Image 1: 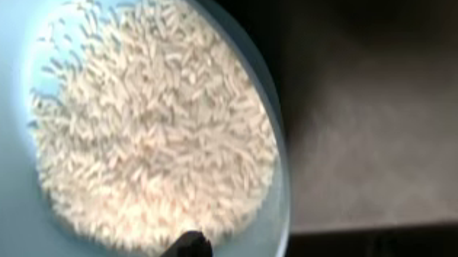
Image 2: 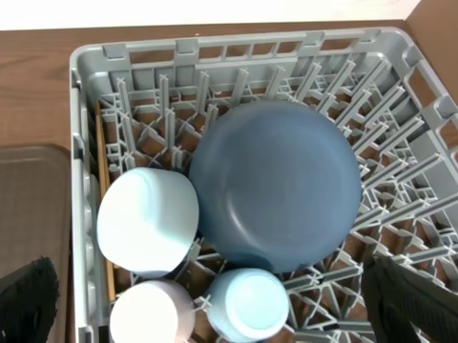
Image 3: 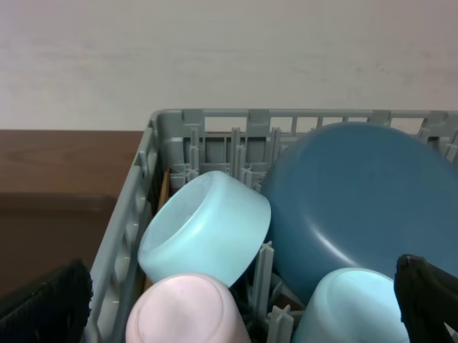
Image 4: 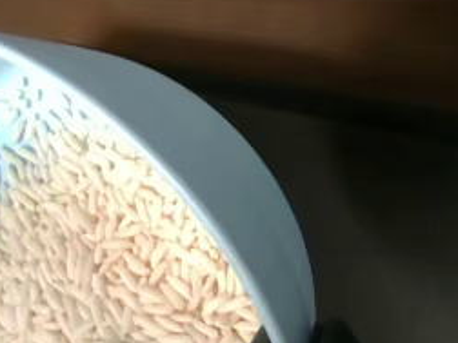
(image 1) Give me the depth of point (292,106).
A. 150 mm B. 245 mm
A
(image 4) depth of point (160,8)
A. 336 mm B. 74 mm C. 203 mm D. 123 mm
A
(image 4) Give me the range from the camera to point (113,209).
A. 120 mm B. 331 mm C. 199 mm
A
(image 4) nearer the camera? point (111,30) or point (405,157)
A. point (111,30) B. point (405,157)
B
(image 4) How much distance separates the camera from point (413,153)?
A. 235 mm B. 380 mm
A
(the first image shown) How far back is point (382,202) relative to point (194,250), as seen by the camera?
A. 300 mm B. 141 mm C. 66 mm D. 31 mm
C
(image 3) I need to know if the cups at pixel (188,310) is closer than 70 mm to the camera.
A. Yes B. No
B
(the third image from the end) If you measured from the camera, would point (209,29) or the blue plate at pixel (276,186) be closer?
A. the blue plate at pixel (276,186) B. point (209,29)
A
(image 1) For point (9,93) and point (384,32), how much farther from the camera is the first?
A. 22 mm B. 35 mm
B
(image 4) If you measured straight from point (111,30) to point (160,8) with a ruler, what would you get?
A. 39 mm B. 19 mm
A
